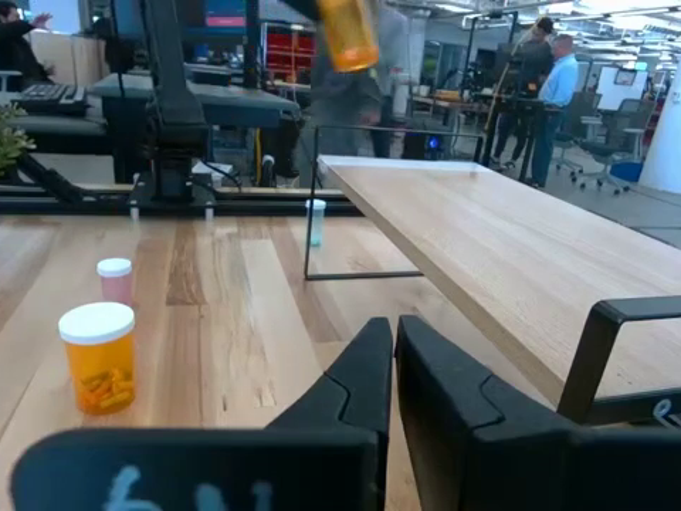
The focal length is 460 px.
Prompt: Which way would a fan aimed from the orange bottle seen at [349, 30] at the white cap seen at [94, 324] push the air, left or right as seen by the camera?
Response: left

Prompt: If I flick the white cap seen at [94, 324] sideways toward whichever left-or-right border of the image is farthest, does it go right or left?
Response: right

